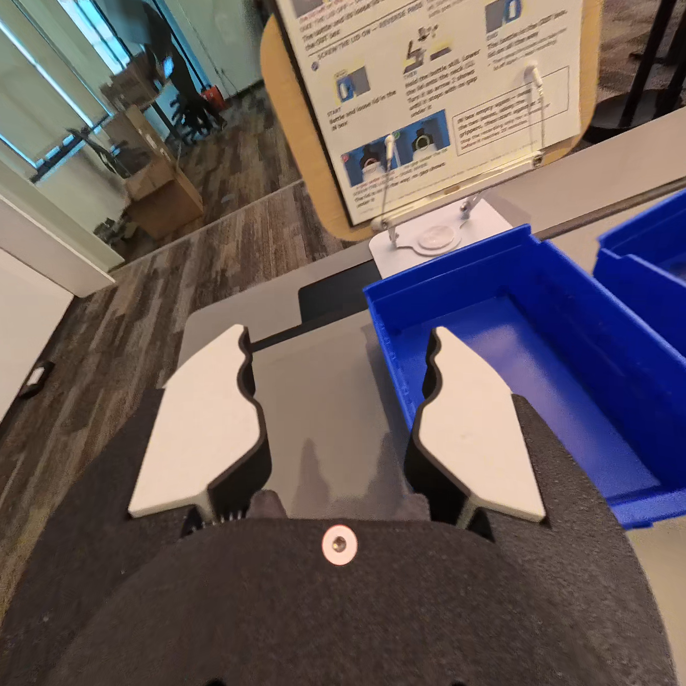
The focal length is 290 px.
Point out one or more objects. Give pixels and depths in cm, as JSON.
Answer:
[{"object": "instruction board", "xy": [438, 104], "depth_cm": 32.3}, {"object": "white stand", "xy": [438, 237], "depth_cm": 50.9}, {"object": "empty blue bin", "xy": [556, 371], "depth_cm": 33.8}, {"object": "black strip", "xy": [330, 297], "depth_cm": 53.6}, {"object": "grey table", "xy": [315, 389], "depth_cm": 43.5}]

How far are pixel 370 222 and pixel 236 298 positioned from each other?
0.371m

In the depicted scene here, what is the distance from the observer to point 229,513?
0.068 metres

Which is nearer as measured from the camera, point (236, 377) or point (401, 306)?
point (236, 377)

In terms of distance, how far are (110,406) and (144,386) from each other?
23.4 cm

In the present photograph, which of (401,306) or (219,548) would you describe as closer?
(219,548)

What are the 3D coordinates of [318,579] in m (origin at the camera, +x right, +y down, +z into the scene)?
(-0.004, 0.037, 0.045)

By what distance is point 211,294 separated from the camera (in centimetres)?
203.8

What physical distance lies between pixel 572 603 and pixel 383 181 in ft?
1.298

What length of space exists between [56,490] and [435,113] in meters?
2.233

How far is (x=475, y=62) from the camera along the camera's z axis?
305 millimetres

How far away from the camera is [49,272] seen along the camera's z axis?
2.542 metres

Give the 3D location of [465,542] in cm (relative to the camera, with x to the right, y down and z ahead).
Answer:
(2.1, 3.5, 5.0)

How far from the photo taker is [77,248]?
2.749 meters

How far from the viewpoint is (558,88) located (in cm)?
31.9

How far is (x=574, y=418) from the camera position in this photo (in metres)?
0.307

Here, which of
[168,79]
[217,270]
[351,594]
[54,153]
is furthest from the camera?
[168,79]

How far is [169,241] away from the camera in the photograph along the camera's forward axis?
9.315ft
